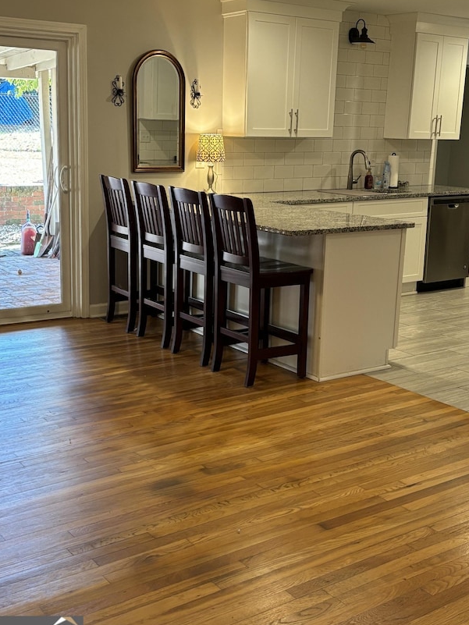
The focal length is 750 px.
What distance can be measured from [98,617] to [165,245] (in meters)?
3.03

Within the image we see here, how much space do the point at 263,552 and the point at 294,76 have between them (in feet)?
15.0

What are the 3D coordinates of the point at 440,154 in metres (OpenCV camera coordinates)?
(2.49, -1.91, 9.11)

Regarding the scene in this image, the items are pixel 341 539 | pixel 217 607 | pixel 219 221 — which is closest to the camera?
pixel 217 607

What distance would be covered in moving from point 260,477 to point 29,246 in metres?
3.18

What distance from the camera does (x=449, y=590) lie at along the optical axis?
2364mm

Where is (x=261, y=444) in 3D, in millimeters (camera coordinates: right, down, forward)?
(127, 615, 3499)

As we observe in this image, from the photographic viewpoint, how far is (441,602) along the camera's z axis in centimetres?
230

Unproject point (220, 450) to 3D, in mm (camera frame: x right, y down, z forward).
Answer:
(-64, 629, 3417)

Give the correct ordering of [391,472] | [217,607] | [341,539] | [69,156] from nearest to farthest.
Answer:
[217,607] → [341,539] → [391,472] → [69,156]

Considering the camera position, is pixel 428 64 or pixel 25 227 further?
pixel 428 64

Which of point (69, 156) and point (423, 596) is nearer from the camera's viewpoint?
point (423, 596)

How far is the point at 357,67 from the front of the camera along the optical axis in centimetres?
687

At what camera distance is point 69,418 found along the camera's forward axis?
147 inches

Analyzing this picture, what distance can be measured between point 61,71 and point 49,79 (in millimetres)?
105

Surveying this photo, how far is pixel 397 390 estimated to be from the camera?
170 inches

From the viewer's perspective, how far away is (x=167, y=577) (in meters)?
2.41

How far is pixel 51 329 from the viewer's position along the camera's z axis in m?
5.43

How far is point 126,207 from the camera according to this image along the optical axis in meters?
5.25

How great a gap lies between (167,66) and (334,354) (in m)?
2.76

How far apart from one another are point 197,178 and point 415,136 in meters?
2.28

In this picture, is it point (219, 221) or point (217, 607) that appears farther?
point (219, 221)

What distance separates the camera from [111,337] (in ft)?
17.2
